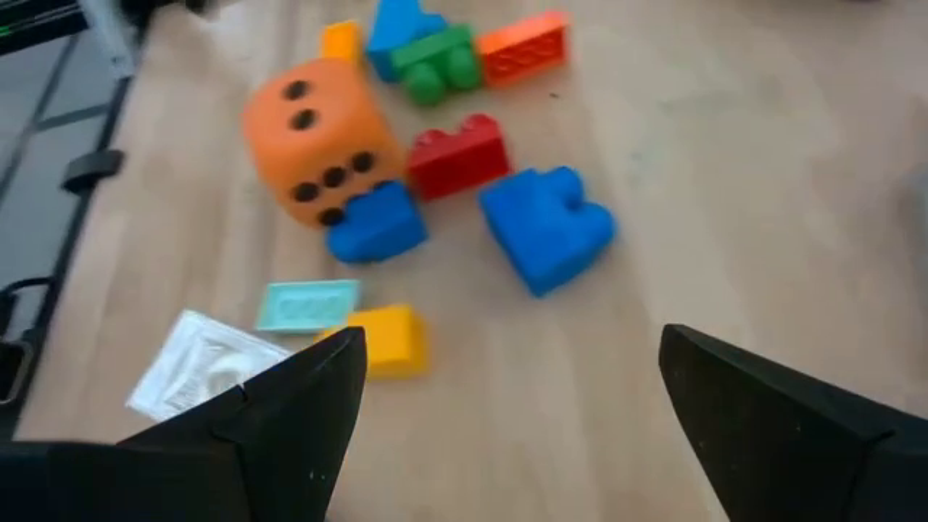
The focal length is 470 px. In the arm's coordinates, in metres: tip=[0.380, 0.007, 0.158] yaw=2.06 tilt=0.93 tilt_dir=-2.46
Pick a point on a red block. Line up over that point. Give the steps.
Red block: at (458, 160)
Spot straight below the gripper: (562, 450)
Gap right in the picture ≈ -0.045 m
Gap up in the picture ≈ 0.170 m
Picture right, in the arm's axes = (cos(yaw), sin(yaw)) = (cos(2.06), sin(2.06)) = (-0.470, 0.883)
Picture up, in the arm's axes = (-sin(yaw), cos(yaw)) = (-0.883, -0.470)
Move = gap right × picture right + gap up × picture up = -0.045 × (-0.470, 0.883) + 0.170 × (-0.883, -0.470) = (-0.129, -0.120) m
New position = tip + move = (0.380, 0.007) + (-0.129, -0.120) = (0.251, -0.113) m
Length of the move = √((-0.129)² + (-0.120)²) = 0.176 m
Lined up before the move (within 0.02 m)? 0.176 ≥ 0.02, so no
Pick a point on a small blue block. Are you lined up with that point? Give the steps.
Small blue block: at (553, 229)
Spot straight below the gripper: (562, 450)
Gap right in the picture ≈ 0.009 m
Gap up in the picture ≈ 0.108 m
Picture right, in the arm's axes = (cos(yaw), sin(yaw)) = (cos(2.06), sin(2.06)) = (-0.470, 0.883)
Picture up, in the arm's axes = (-sin(yaw), cos(yaw)) = (-0.883, -0.470)
Move = gap right × picture right + gap up × picture up = 0.009 × (-0.470, 0.883) + 0.108 × (-0.883, -0.470) = (-0.100, -0.043) m
New position = tip + move = (0.380, 0.007) + (-0.100, -0.043) = (0.280, -0.036) m
Length of the move = √((-0.100)² + (-0.043)²) = 0.109 m
Lined up (within 0.02 m)? 0.109 ≥ 0.02, so no
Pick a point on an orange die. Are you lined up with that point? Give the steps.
Orange die: at (326, 152)
Spot straight below the gripper: (562, 450)
Gap right in the picture ≈ -0.109 m
Gap up in the picture ≈ 0.147 m
Picture right, in the arm's axes = (cos(yaw), sin(yaw)) = (cos(2.06), sin(2.06)) = (-0.470, 0.883)
Picture up, in the arm's axes = (-sin(yaw), cos(yaw)) = (-0.883, -0.470)
Move = gap right × picture right + gap up × picture up = -0.109 × (-0.470, 0.883) + 0.147 × (-0.883, -0.470) = (-0.079, -0.165) m
New position = tip + move = (0.380, 0.007) + (-0.079, -0.165) = (0.301, -0.158) m
Length of the move = √((-0.079)² + (-0.165)²) = 0.183 m
Lined up (within 0.02 m)? 0.183 ≥ 0.02, so no
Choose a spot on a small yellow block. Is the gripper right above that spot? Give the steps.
Small yellow block: at (342, 45)
Spot straight below the gripper: (562, 450)
Gap right in the picture ≈ -0.143 m
Gap up in the picture ≈ 0.312 m
Picture right, in the arm's axes = (cos(yaw), sin(yaw)) = (cos(2.06), sin(2.06)) = (-0.470, 0.883)
Picture up, in the arm's axes = (-sin(yaw), cos(yaw)) = (-0.883, -0.470)
Move = gap right × picture right + gap up × picture up = -0.143 × (-0.470, 0.883) + 0.312 × (-0.883, -0.470) = (-0.208, -0.273) m
New position = tip + move = (0.380, 0.007) + (-0.208, -0.273) = (0.172, -0.266) m
Length of the move = √((-0.208)² + (-0.273)²) = 0.343 m
Lined up (within 0.02 m)? 0.343 ≥ 0.02, so no
